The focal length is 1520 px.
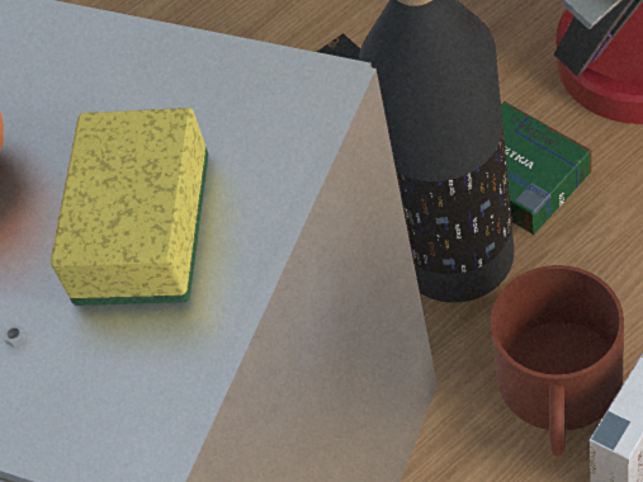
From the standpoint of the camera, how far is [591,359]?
3.566ft

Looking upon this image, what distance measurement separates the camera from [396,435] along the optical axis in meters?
1.022

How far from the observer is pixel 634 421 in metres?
0.976

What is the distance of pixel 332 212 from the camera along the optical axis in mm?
796

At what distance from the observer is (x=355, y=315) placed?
0.874 meters

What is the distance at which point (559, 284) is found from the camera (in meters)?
1.065

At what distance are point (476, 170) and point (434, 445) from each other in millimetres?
203

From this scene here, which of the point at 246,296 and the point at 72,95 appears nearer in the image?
the point at 246,296

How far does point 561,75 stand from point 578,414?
0.312 m

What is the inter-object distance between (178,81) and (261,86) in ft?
0.156

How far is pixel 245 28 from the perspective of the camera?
1324 millimetres

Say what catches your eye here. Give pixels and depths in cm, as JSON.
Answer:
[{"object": "box", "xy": [638, 423], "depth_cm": 97.5}, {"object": "bottle", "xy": [444, 132], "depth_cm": 96.6}, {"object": "sponge", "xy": [131, 208], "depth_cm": 73.3}]

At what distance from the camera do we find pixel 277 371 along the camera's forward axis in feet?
2.528

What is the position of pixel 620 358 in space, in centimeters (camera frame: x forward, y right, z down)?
(103.3, 20.4, 8.0)

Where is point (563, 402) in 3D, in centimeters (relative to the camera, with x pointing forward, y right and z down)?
(100.3, 16.0, 10.7)

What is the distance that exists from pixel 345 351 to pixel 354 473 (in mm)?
111
